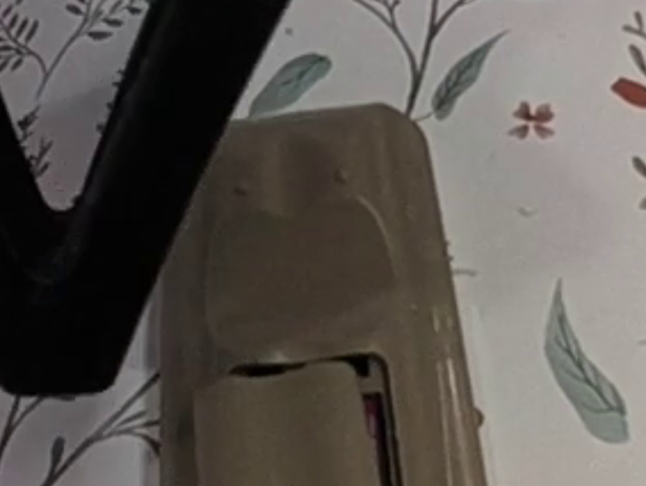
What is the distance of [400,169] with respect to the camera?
13.2cm

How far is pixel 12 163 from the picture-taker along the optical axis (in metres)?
0.100

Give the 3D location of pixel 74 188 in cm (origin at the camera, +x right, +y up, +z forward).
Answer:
(-5.5, 1.2, 16.5)

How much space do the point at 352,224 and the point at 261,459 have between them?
0.138ft

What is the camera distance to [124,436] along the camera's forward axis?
0.134 m

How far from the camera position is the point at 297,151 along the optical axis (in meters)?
0.135

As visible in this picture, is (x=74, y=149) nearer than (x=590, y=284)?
No

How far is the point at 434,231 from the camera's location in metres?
0.128

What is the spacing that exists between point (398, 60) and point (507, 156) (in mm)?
36

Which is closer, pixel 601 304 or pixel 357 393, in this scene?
pixel 357 393

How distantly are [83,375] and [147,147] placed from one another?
0.112 feet

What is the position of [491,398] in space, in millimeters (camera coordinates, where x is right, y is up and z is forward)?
(29, -27, 130)

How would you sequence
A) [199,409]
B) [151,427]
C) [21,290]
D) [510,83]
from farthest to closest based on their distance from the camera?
[510,83], [151,427], [199,409], [21,290]

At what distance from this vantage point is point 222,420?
0.105m

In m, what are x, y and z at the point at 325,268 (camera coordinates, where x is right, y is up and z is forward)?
(0.000, -0.004, 0.121)

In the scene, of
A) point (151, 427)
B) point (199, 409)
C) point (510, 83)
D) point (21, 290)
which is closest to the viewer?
point (21, 290)

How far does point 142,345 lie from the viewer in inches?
5.65

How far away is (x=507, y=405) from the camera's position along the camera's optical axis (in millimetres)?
129

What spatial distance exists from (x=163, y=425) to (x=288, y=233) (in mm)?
36

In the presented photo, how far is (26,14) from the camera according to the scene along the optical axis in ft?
0.660

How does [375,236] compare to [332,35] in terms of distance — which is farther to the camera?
[332,35]

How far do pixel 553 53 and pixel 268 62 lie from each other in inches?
2.63
